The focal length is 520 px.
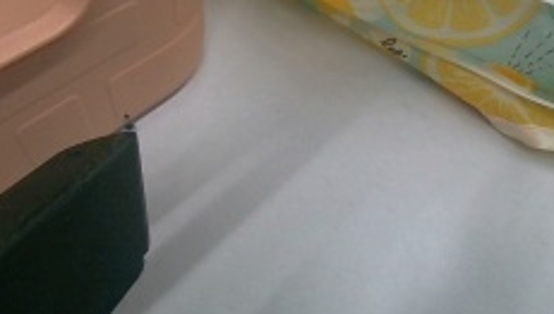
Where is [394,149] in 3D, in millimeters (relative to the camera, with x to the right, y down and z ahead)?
(38, -2, 164)

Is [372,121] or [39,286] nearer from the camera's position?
[39,286]

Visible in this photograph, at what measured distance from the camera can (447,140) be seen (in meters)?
0.166

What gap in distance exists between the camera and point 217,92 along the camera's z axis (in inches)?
6.92

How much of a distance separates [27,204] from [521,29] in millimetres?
148

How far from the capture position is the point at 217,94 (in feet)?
0.575

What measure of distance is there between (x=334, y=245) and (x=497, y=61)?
83 millimetres

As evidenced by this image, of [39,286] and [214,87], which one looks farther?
[214,87]

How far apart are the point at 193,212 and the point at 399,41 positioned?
0.090m

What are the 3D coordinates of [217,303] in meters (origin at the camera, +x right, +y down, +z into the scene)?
(-0.014, 0.036, 0.137)

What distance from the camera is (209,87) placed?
0.581 feet

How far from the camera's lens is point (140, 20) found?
138mm

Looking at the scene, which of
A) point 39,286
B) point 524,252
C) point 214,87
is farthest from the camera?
point 214,87

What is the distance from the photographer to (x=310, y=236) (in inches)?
5.80

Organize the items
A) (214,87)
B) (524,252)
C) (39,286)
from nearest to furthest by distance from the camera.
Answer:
(39,286) < (524,252) < (214,87)

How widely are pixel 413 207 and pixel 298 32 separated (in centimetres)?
8.1

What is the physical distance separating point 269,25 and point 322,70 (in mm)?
30

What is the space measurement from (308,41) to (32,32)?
0.323 feet

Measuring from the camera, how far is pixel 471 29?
0.164 metres

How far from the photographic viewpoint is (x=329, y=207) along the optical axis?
0.152 meters

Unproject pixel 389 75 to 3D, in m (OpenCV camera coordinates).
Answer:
(0.041, -0.029, 0.181)

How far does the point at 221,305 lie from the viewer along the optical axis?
0.137 m

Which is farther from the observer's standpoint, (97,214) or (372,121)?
(372,121)
